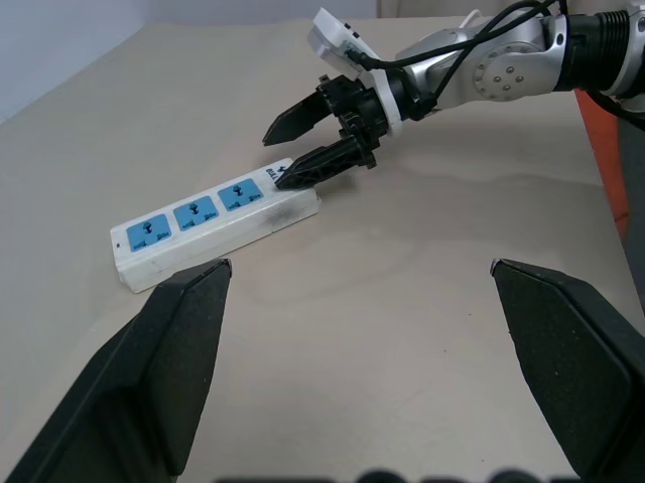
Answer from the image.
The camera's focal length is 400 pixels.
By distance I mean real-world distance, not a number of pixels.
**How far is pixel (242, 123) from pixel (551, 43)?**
Roughly 0.345m in a straight line.

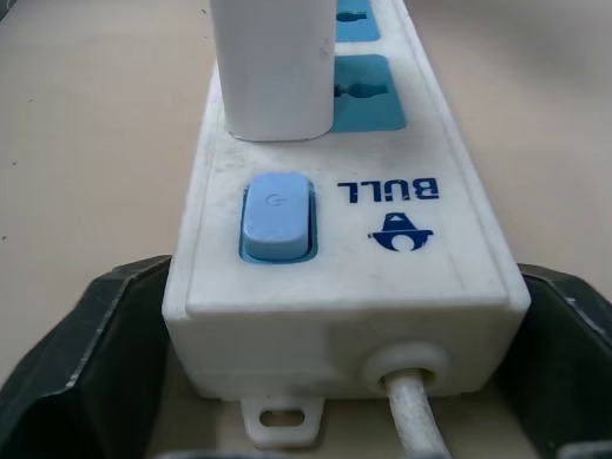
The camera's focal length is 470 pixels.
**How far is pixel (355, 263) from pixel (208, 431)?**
Roughly 0.044m in a straight line.

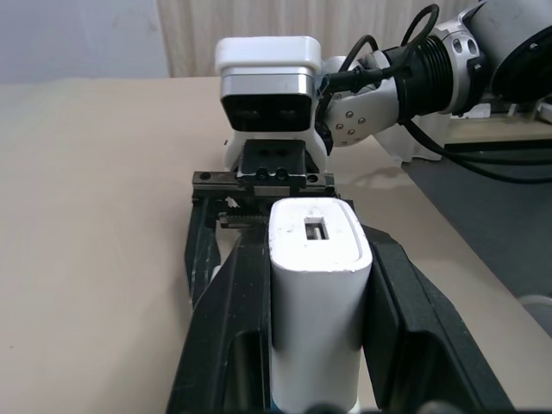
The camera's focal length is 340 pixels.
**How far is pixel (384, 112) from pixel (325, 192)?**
Roughly 0.116m in a straight line.

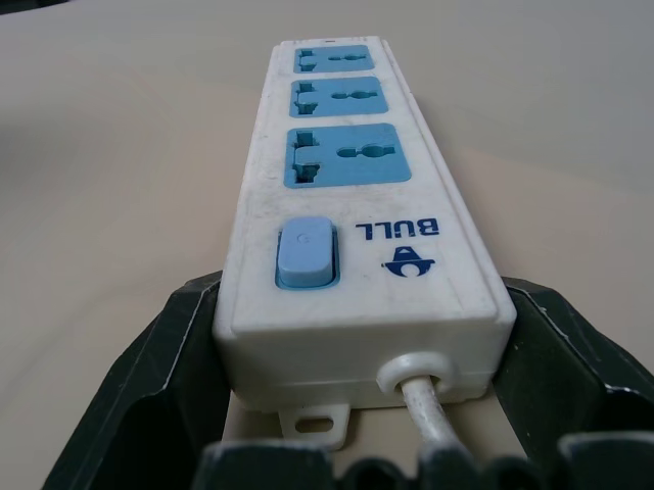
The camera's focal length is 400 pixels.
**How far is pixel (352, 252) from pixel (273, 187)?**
Roughly 0.032m in a straight line.

